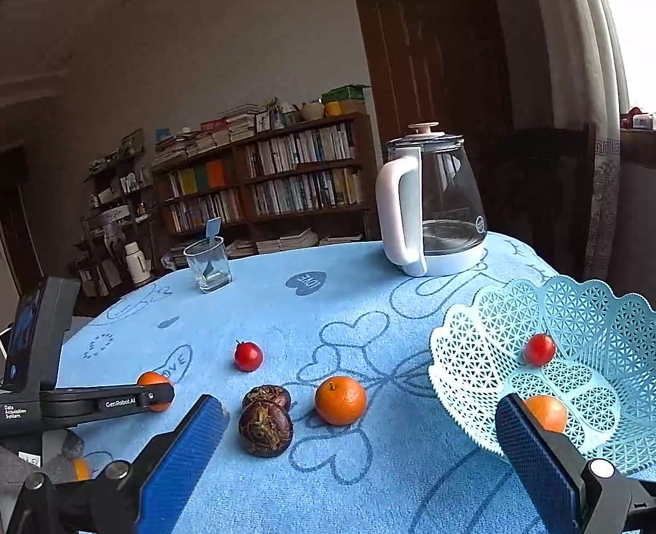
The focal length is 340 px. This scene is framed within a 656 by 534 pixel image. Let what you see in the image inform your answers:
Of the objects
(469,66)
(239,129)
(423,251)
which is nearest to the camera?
(423,251)

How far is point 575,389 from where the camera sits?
7.94 inches

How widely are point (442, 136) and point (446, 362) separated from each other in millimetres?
313

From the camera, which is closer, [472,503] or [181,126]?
[472,503]

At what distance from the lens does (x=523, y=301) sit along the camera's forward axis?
27.3cm

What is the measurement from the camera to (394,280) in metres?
0.454

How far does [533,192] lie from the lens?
1.242m

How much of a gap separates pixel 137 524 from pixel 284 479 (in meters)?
0.171

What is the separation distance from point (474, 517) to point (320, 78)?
7.053 ft

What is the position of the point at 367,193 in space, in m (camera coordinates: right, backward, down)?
(0.224, -1.927, -0.427)

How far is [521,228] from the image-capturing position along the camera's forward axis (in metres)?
1.392

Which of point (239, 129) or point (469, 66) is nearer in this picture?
point (469, 66)

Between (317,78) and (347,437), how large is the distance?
2.076 m

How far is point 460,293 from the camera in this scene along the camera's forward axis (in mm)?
379

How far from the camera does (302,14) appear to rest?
1742 millimetres

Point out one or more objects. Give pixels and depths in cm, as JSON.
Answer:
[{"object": "teal lattice basket", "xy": [636, 328], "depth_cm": 19.5}, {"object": "tomato", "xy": [540, 348], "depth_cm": 23.4}]

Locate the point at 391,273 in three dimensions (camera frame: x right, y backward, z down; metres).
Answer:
(0.091, -0.482, 0.008)

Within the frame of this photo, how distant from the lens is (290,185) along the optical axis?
204.7 centimetres
